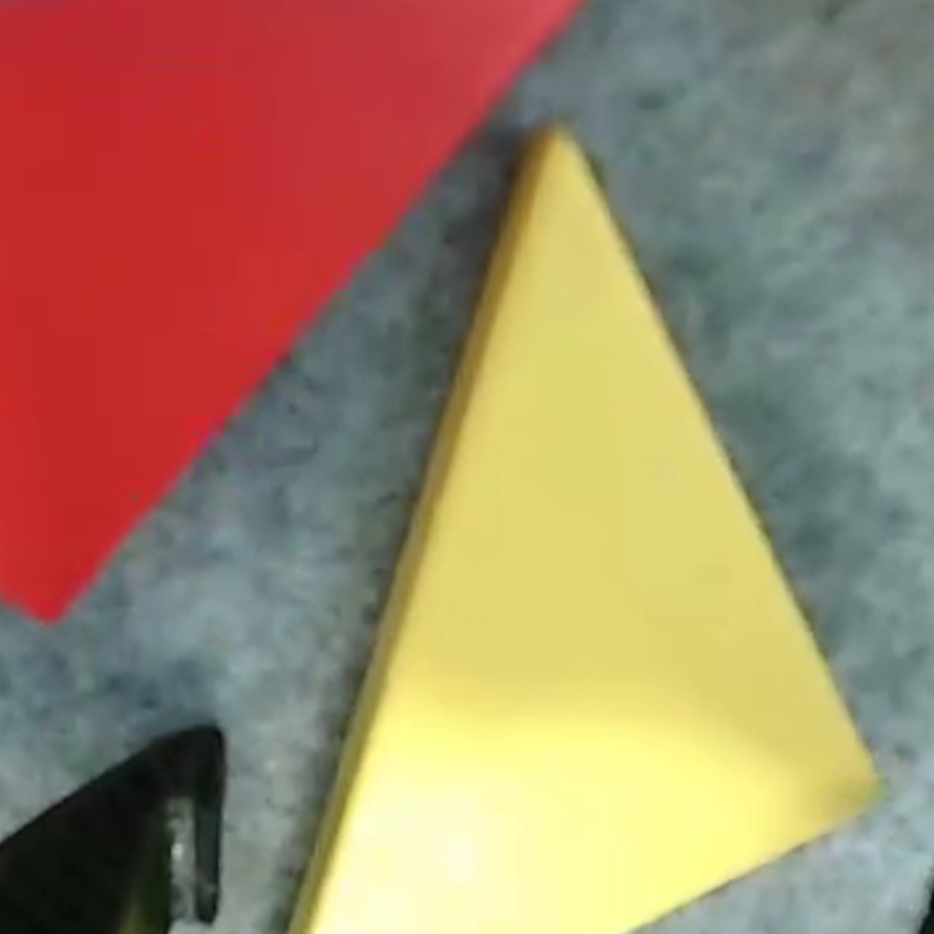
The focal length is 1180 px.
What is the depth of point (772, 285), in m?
0.10
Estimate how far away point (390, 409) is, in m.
0.11
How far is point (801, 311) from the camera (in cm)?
10.5
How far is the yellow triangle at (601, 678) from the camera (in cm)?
11.4
